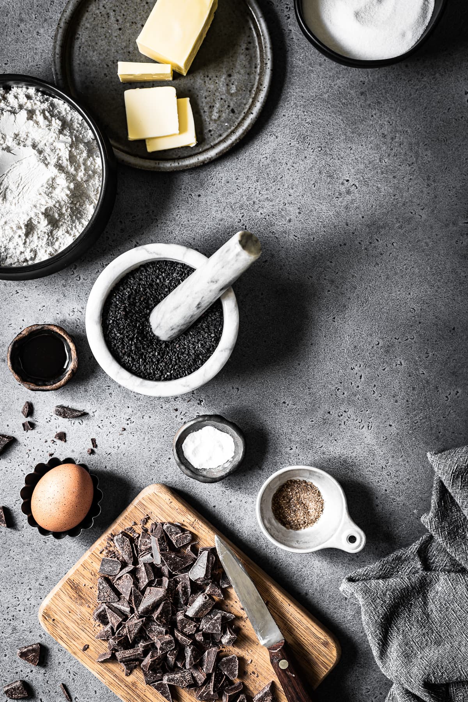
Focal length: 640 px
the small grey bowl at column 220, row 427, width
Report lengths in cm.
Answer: Close to 5.7 centimetres.
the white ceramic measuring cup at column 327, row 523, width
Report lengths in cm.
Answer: Close to 6.7 centimetres.
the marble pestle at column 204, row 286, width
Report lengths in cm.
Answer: Close to 2.5 centimetres.
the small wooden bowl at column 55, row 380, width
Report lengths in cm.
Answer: Close to 5.6 centimetres.
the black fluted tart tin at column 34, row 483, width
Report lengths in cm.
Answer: Close to 6.3 centimetres.
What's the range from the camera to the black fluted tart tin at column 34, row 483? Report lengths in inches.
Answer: It's 20.0 inches away.
